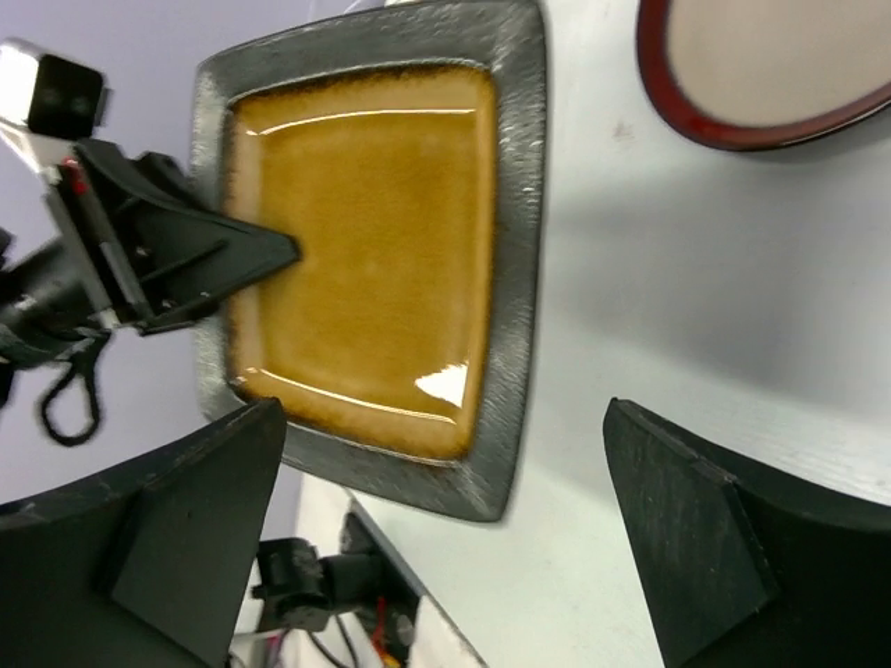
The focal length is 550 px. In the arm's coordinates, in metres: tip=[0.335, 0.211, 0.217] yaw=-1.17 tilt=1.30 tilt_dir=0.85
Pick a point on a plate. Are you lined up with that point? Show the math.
Plate: at (362, 251)
Where the gripper would land if it went straight down: (819, 419)
Error right in the image ≈ -0.088 m
Error up in the image ≈ 0.074 m
Image right, in the arm's axes = (cos(yaw), sin(yaw)) = (cos(-1.17), sin(-1.17)) = (0.390, -0.921)
Image up, in the arm's axes = (-sin(yaw), cos(yaw)) = (0.921, 0.390)
Move = error right · image right + error up · image up = -0.088 · (0.390, -0.921) + 0.074 · (0.921, 0.390) = (0.034, 0.110) m
Goal = tip + move = (0.335, 0.211) + (0.034, 0.110) = (0.369, 0.321) m
Length of the move = √(0.034² + 0.110²) = 0.115 m
Lined up (within 0.02 m)? 0.115 ≥ 0.02, so no
